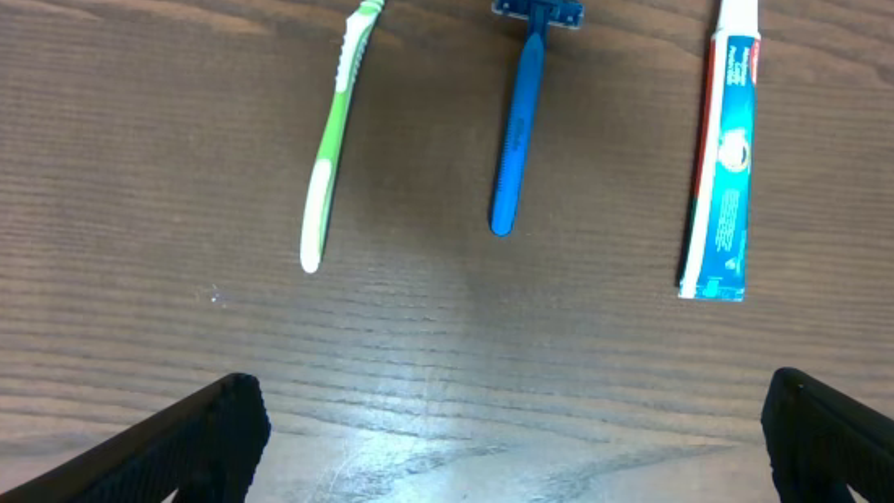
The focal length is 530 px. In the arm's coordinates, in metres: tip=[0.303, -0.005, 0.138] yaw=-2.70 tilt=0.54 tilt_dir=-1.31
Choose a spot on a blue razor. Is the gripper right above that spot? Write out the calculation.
Blue razor: at (539, 8)
Spot straight below the gripper: (465, 311)
Gap right in the picture ≈ 0.032 m
Gap up in the picture ≈ 0.138 m
Picture right, in the arm's axes = (cos(yaw), sin(yaw)) = (cos(-2.70), sin(-2.70)) = (-0.904, -0.427)
Picture up, in the arm's axes = (-sin(yaw), cos(yaw)) = (0.427, -0.904)
Move = gap right × picture right + gap up × picture up = 0.032 × (-0.904, -0.427) + 0.138 × (0.427, -0.904) = (0.030, -0.138) m
New position = tip + move = (0.303, -0.005) + (0.030, -0.138) = (0.333, -0.143) m
Distance to move = √(0.030² + (-0.138)²) = 0.141 m
Lined up (within 0.02 m)? 0.141 ≥ 0.02, so no
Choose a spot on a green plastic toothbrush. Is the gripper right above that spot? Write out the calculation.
Green plastic toothbrush: at (365, 13)
Spot straight below the gripper: (465, 311)
Gap right in the picture ≈ -0.047 m
Gap up in the picture ≈ 0.133 m
Picture right, in the arm's axes = (cos(yaw), sin(yaw)) = (cos(-2.70), sin(-2.70)) = (-0.904, -0.427)
Picture up, in the arm's axes = (-sin(yaw), cos(yaw)) = (0.427, -0.904)
Move = gap right × picture right + gap up × picture up = -0.047 × (-0.904, -0.427) + 0.133 × (0.427, -0.904) = (0.099, -0.100) m
New position = tip + move = (0.303, -0.005) + (0.099, -0.100) = (0.402, -0.105) m
Distance to move = √(0.099² + (-0.100)²) = 0.141 m
Lined up (within 0.02 m)? 0.141 ≥ 0.02, so no
